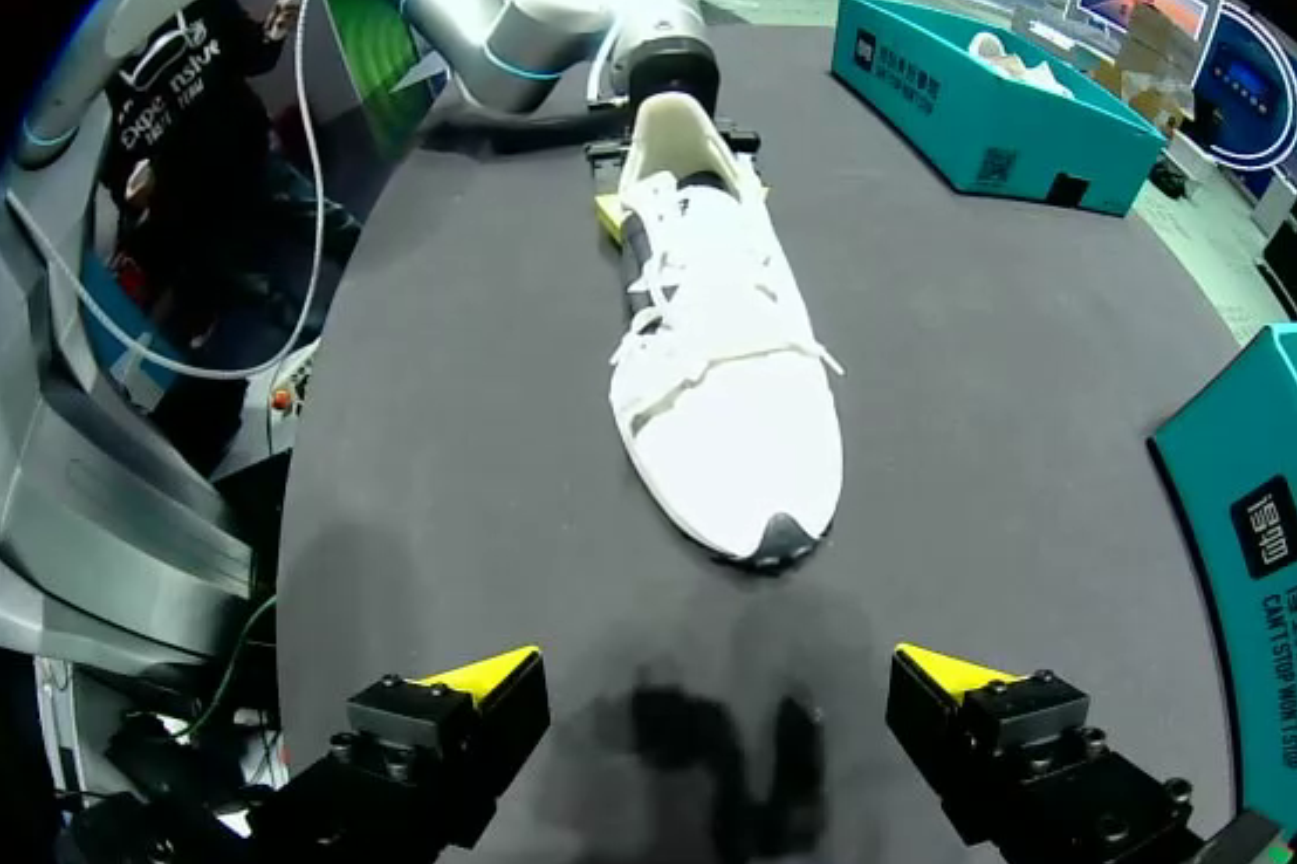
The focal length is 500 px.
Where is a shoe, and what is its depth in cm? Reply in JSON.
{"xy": [724, 413], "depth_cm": 20.7}
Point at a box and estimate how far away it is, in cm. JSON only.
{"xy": [1000, 136], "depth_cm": 32.5}
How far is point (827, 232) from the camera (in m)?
0.355
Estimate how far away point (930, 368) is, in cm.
29.6
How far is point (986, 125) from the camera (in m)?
0.317
